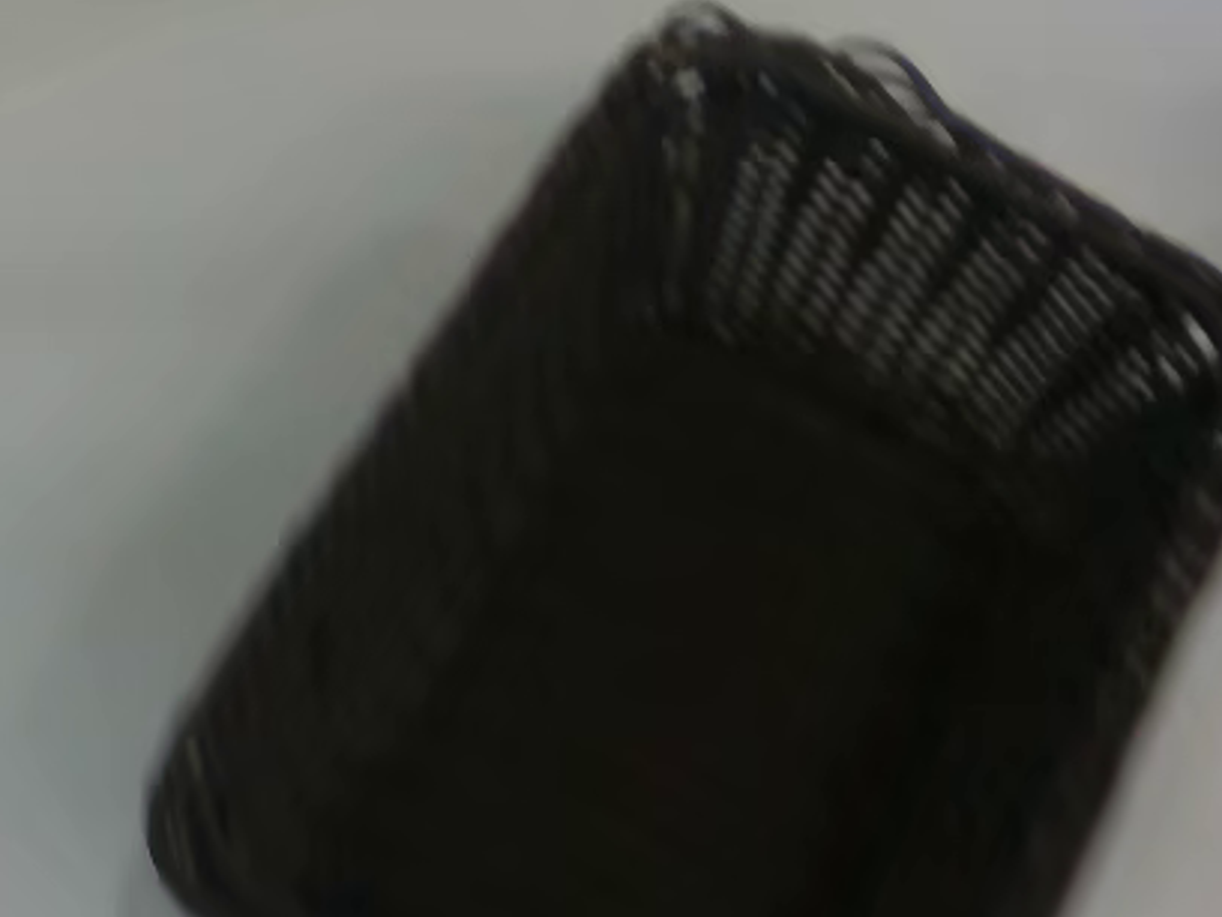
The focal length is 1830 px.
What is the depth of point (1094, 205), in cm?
49.6
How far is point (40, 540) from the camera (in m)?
0.561
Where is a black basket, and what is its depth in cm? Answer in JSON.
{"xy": [690, 681], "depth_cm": 55.0}
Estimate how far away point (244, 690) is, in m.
0.433
